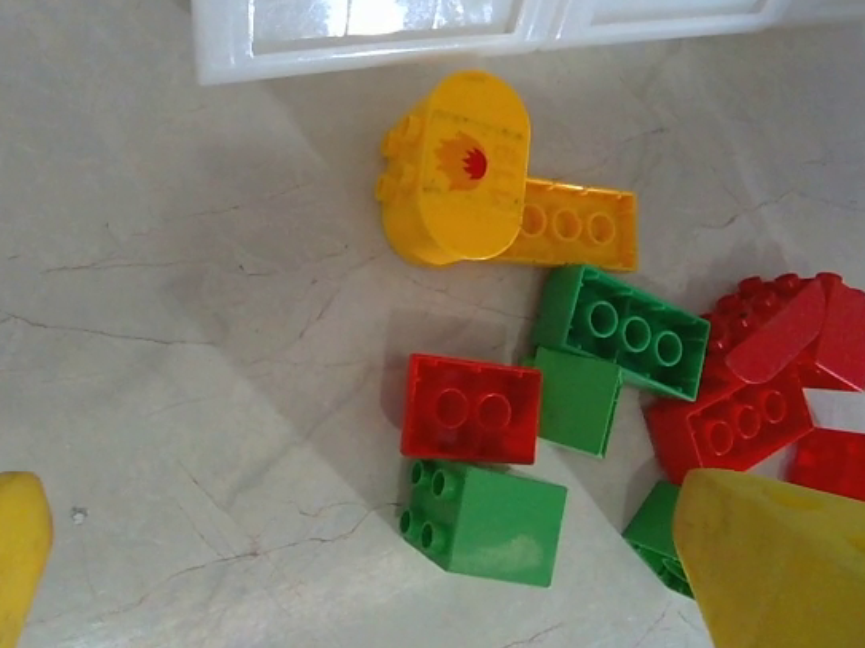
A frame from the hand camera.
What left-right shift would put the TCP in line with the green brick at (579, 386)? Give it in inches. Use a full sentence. To line the gripper up with the green brick at (579, 386), it needs to move 3 inches right.
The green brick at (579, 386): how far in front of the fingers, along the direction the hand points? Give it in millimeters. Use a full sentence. Projected onto the approach axis, the distance from the fingertips to the green brick at (579, 386) comes to 108 millimeters.
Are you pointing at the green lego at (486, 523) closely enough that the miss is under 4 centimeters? no
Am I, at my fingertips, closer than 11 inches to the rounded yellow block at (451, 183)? yes
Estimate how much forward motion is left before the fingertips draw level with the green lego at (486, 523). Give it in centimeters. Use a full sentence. To be level with the green lego at (486, 523), the gripper must still advance 7 centimeters.
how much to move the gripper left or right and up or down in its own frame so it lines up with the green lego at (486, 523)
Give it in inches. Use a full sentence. In the gripper frame, pointing the fingers straight at the green lego at (486, 523) calls for a shift of 2 inches right and 3 inches down.
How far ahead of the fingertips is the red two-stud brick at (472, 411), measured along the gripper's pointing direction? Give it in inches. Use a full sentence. Along the gripper's pointing direction, the red two-stud brick at (472, 411) lies ahead of the fingertips by 4 inches.
